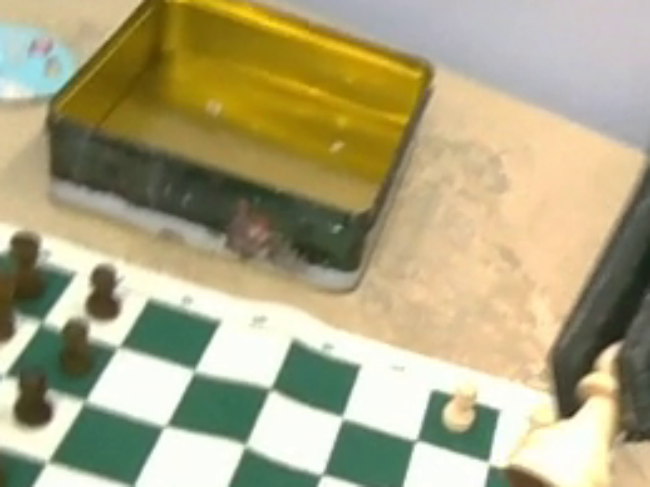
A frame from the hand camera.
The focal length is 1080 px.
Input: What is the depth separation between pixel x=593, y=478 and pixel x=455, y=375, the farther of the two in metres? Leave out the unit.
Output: 0.41
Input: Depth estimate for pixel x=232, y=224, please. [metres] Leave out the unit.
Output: 0.58
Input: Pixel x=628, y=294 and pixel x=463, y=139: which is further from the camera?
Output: pixel x=463, y=139
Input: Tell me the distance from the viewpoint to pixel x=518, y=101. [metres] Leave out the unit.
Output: 0.78
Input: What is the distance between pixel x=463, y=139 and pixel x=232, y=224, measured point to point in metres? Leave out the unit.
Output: 0.21
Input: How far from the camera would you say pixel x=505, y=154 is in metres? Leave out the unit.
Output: 0.72
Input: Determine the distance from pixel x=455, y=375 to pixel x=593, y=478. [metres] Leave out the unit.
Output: 0.42
